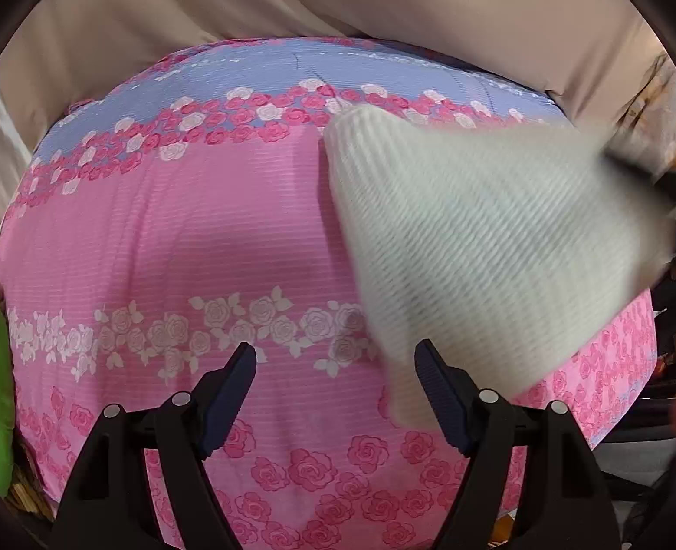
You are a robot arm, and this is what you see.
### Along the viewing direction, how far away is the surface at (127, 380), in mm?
around 170 millimetres

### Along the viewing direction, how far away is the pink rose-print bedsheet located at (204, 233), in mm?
around 224 millimetres

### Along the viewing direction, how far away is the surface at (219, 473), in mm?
around 160 millimetres

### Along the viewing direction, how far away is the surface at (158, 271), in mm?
around 206 millimetres

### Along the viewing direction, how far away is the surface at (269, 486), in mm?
around 163 millimetres

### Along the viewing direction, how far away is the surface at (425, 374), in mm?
around 103 millimetres

